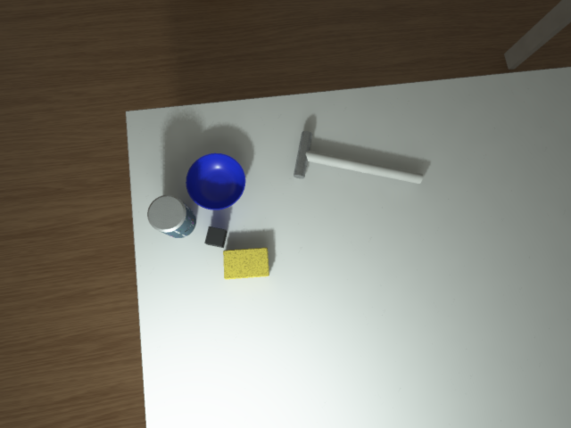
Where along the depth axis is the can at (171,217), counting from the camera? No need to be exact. ~65 centimeters.
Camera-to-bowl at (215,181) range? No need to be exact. ~78 centimeters.
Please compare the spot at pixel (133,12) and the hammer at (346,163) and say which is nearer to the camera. The hammer at (346,163).
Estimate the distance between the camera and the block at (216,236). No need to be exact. ~72 centimeters.
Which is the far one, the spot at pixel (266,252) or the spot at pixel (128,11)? The spot at pixel (128,11).
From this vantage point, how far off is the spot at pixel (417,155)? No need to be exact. ~82 centimeters.
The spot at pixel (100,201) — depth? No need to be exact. ~151 centimeters.
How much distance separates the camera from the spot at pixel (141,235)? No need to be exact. ~75 centimeters.
